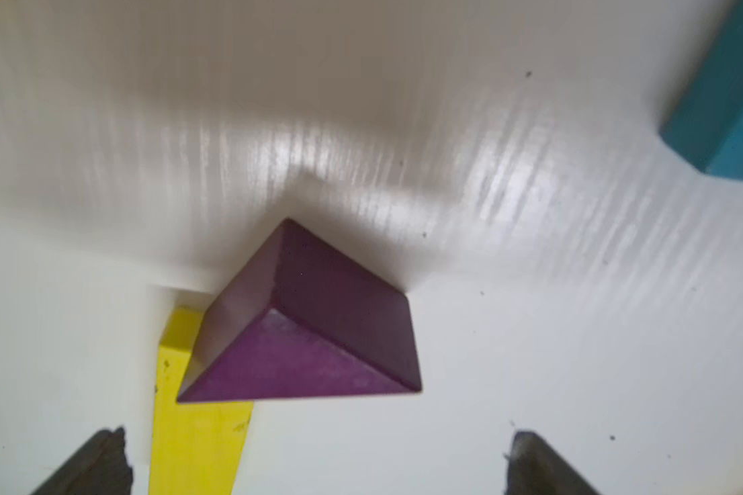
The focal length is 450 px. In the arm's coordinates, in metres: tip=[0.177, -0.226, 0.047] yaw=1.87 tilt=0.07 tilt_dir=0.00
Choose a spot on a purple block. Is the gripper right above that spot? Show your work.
Purple block: at (306, 328)
Going straight down, the gripper lands at: (318, 407)
Error right in the picture ≈ -0.002 m
Error up in the picture ≈ 0.024 m
Picture right, in the arm's axes = (cos(yaw), sin(yaw)) = (cos(1.87), sin(1.87)) = (-0.295, 0.956)
Picture up, in the arm's axes = (-sin(yaw), cos(yaw)) = (-0.956, -0.295)
Move = error right × picture right + error up × picture up = -0.002 × (-0.295, 0.956) + 0.024 × (-0.956, -0.295) = (-0.022, -0.009) m
Goal = tip + move = (0.177, -0.226) + (-0.022, -0.009) = (0.155, -0.235) m
Distance to move = √((-0.022)² + (-0.009)²) = 0.024 m
Lined up (within 0.02 m)? 0.024 ≥ 0.02, so no
